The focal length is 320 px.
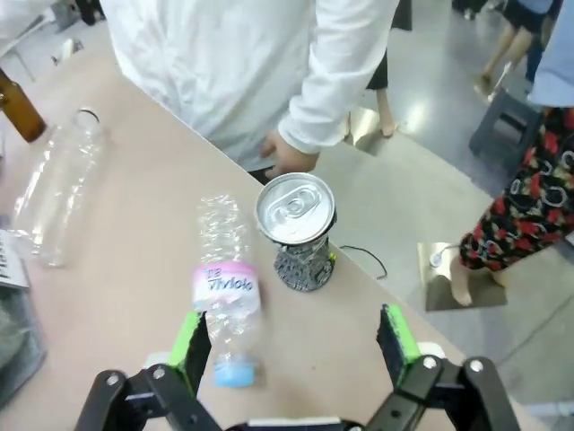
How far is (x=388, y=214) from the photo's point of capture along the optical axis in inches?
51.94

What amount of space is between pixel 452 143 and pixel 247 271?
1.615 m

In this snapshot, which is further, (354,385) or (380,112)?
(380,112)

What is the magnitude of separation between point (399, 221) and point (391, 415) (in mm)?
1308

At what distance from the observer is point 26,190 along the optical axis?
1.293 feet

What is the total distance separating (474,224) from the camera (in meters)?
1.266

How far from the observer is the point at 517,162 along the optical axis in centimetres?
138.6

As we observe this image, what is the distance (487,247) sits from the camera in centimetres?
79.0

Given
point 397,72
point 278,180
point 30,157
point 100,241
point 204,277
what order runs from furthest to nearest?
point 397,72 → point 30,157 → point 100,241 → point 204,277 → point 278,180

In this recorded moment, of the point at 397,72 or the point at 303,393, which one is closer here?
the point at 303,393

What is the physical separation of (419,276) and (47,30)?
17.752 ft

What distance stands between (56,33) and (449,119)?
4603 mm

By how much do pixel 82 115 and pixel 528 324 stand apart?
1574 millimetres

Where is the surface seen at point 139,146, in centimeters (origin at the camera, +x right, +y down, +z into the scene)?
(-20.4, -10.5, 40.6)

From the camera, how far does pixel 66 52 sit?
1931 millimetres

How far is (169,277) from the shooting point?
304 millimetres

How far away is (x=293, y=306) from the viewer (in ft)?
0.919

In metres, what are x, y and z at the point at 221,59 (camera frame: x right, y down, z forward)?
(-0.088, -0.218, 0.388)

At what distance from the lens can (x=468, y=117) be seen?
63.64 inches

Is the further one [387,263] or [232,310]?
[387,263]

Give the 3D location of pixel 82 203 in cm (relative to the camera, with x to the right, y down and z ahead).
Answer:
(-27.0, -2.6, 36.5)

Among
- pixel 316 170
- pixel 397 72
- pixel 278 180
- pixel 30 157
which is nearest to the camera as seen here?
pixel 278 180

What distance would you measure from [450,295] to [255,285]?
43.58 inches
